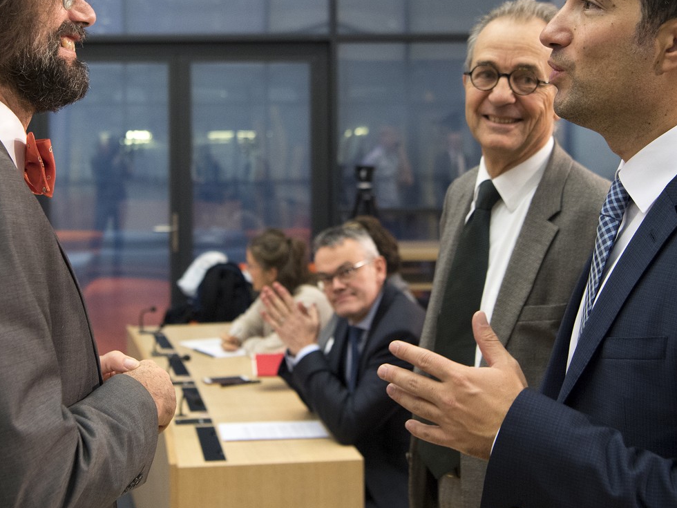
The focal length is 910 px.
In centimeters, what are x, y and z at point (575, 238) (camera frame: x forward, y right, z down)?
(177, 45, -3)

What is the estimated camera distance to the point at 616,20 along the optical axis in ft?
4.01

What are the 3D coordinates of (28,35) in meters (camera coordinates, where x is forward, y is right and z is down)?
(1.21, -0.42, -0.30)

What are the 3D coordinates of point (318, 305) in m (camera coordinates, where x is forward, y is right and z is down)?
(4.44, -0.10, 0.25)

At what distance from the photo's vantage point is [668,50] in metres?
1.20

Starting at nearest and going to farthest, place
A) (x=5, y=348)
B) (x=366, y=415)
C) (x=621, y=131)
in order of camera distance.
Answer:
(x=5, y=348), (x=621, y=131), (x=366, y=415)

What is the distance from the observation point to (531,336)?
68.9 inches

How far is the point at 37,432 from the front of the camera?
100 cm

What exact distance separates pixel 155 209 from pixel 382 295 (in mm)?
4333

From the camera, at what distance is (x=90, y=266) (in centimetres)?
725

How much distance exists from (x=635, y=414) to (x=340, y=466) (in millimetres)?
1768

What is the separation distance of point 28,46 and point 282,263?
3.62 m

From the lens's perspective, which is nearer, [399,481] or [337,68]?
[399,481]

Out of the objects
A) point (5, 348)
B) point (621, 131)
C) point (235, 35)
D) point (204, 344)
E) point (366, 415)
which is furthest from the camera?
point (235, 35)

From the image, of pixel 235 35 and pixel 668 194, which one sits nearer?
pixel 668 194

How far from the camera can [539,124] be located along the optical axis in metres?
1.92

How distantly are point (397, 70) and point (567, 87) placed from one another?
601 centimetres

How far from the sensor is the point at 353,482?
110 inches

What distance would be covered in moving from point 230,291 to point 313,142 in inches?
70.4

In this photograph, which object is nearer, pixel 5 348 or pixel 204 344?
pixel 5 348

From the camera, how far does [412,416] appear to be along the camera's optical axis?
9.67ft

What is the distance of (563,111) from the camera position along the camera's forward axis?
133cm

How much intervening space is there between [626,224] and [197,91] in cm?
623
